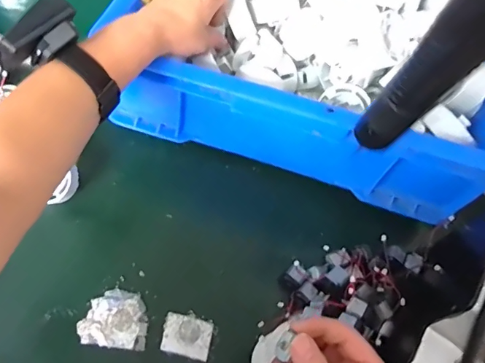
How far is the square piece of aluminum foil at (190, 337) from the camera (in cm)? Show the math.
Opposite edges: (163, 328), (212, 339)
Real span ≈ 4.9 cm
Span in pixels = √((212 − 163)² + (339 − 328)²) = 50 px
Focal length ≈ 440 px
Depth = focal length × real span / span in pixels = 440 × 4.9 / 50 = 43.1 cm
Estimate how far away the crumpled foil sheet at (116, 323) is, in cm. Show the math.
Opposite edges: (76, 325), (148, 325)
Real span ≈ 7.1 cm
Span in pixels = 148 − 76 = 72 px
Depth = focal length × real span / span in pixels = 440 × 7.1 / 72 = 43.4 cm
